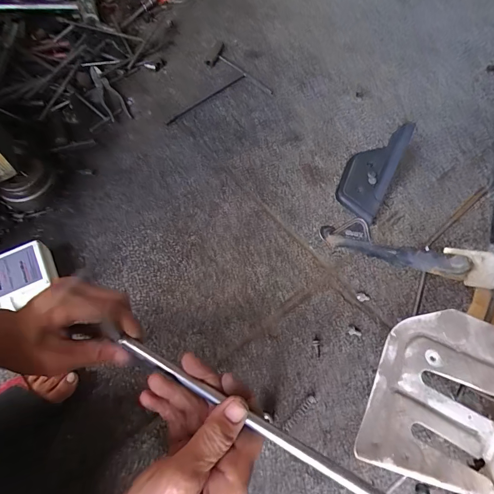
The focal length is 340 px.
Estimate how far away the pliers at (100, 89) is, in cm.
86.7
